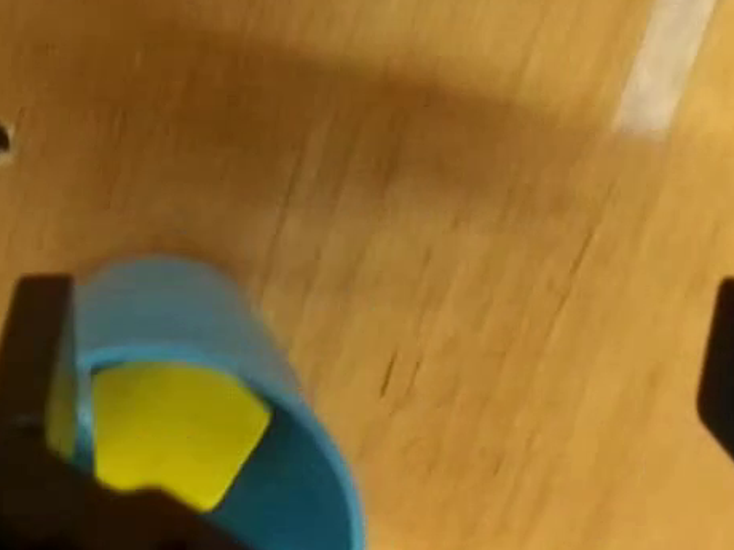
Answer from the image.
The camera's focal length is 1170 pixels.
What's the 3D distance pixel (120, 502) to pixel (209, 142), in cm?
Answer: 17.7 centimetres
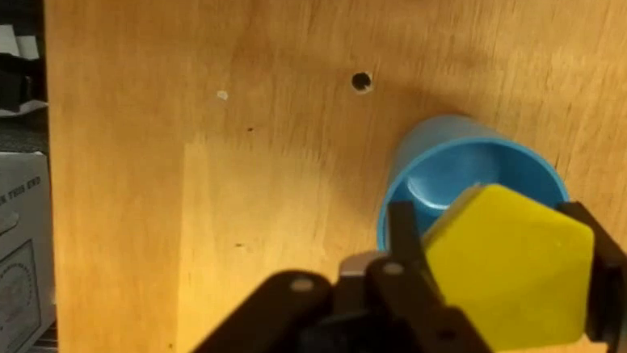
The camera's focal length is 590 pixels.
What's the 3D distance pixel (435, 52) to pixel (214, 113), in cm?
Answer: 11.3 centimetres
